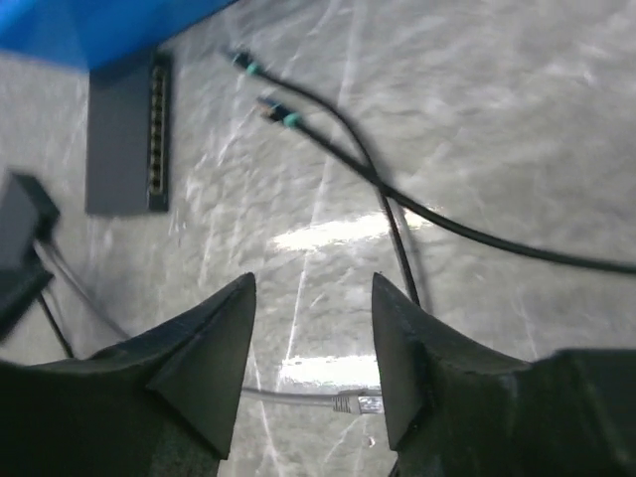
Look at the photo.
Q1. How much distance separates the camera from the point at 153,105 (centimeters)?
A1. 36.4

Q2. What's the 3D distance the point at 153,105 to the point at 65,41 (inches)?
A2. 3.8

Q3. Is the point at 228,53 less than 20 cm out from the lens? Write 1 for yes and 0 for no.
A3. 0

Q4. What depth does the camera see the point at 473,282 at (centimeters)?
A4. 24.0

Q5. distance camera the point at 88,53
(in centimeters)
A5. 38.2

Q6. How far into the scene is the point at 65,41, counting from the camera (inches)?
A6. 13.9

